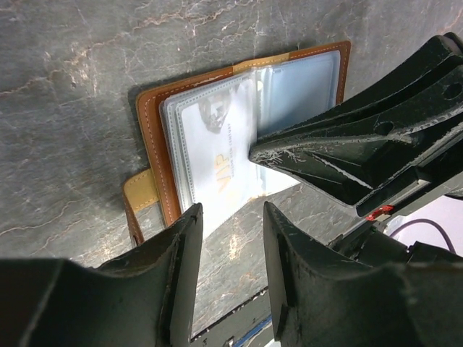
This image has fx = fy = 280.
Which way is the brown leather-like bifold card holder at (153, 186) from the gripper, left or right? Answer: Left
Moving forward 1 inch along where it's aimed, does the hand stay short of the brown leather-like bifold card holder? Yes or no? Answer: No
